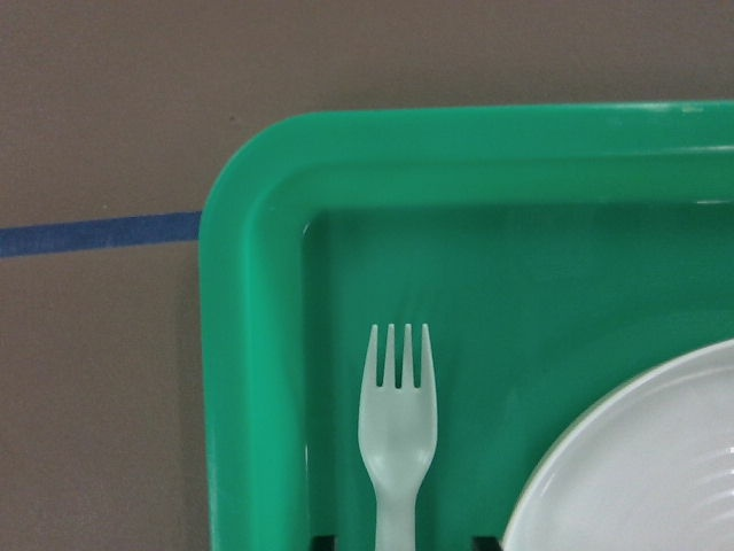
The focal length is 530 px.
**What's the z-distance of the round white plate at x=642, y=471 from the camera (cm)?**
17.2

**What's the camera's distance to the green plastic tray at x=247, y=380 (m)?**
0.151

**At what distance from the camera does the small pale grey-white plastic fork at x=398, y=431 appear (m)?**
0.169

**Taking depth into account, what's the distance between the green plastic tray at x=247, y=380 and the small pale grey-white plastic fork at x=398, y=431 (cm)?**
5.1

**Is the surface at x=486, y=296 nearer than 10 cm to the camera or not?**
nope

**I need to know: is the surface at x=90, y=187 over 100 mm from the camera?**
yep

